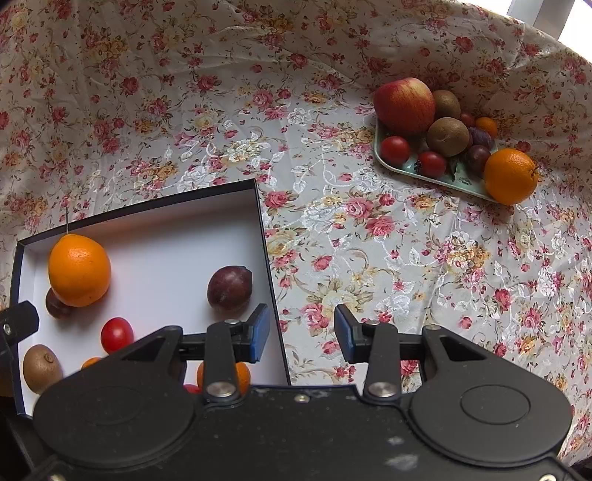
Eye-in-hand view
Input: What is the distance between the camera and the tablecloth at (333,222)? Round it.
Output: about 0.26 m
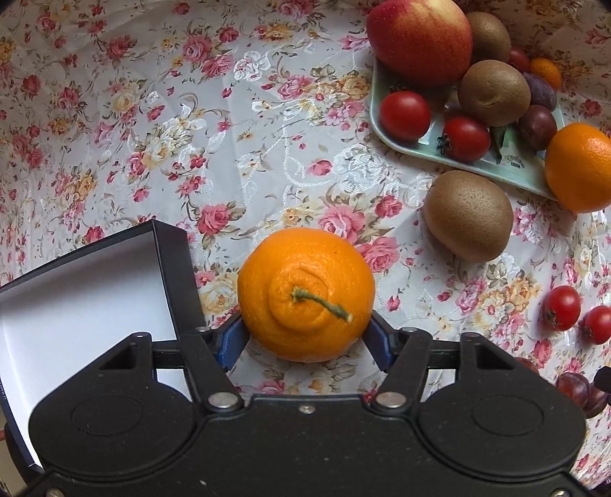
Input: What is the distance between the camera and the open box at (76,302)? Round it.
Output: about 0.17 m
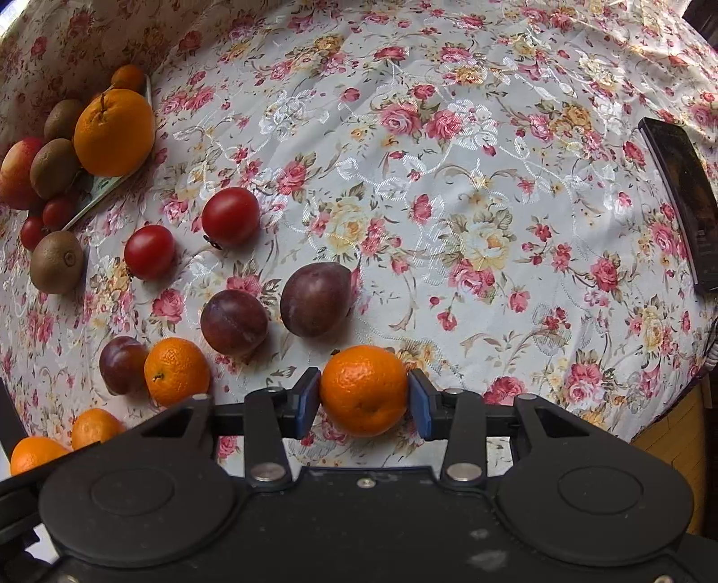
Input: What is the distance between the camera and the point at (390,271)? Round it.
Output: about 0.18 m
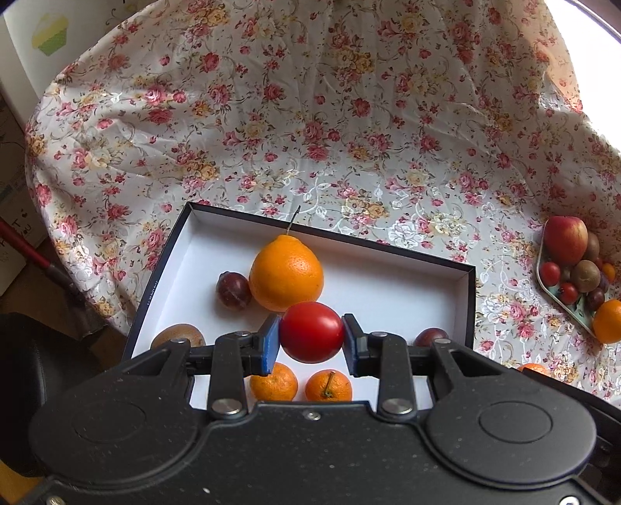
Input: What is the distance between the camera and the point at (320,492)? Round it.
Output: about 0.04 m
